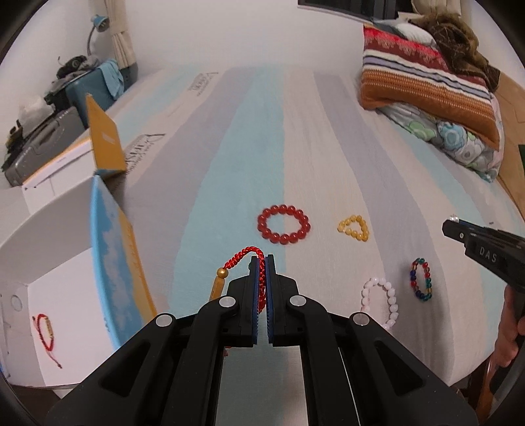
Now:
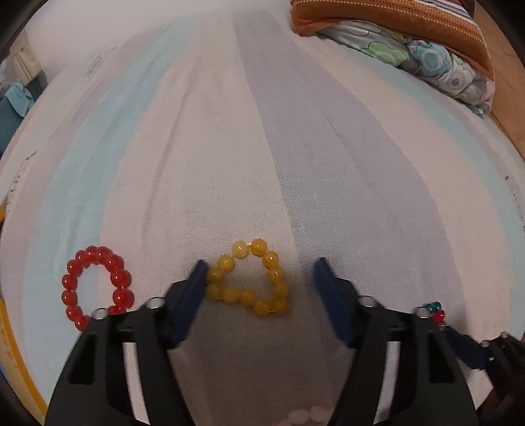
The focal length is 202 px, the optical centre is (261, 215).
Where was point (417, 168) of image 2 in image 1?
[419, 205]
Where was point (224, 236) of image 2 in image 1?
[345, 212]
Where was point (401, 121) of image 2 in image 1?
[416, 181]
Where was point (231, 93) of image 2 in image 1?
[334, 152]
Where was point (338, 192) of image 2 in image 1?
[383, 207]
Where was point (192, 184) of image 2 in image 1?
[330, 192]
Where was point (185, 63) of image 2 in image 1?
[295, 116]
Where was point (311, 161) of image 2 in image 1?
[374, 194]
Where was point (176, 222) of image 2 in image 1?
[326, 204]
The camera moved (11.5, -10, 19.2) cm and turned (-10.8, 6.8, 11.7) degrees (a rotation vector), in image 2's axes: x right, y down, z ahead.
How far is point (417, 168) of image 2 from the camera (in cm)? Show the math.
Match in image 1: (419, 205)
Lens distortion: too large to triangulate
Depth ≈ 16.0 cm
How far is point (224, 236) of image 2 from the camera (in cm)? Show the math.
Match in image 1: (345, 212)
Lens distortion: too large to triangulate
Depth ≈ 12.4 cm
